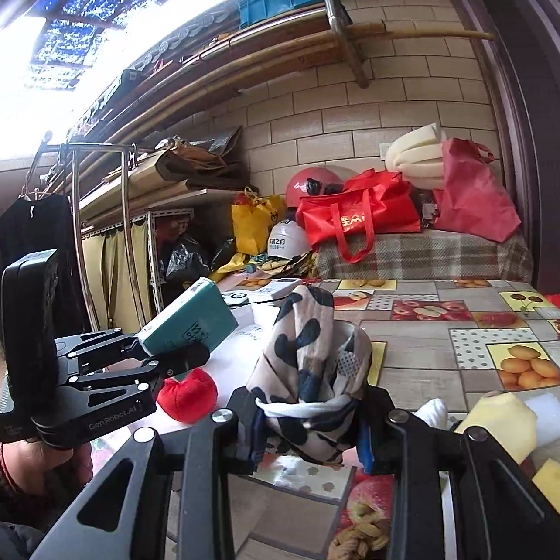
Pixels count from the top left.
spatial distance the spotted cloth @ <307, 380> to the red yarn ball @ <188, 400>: 0.20 m.
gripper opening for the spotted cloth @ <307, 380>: 0.04 m.
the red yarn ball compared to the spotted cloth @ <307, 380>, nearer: The spotted cloth.
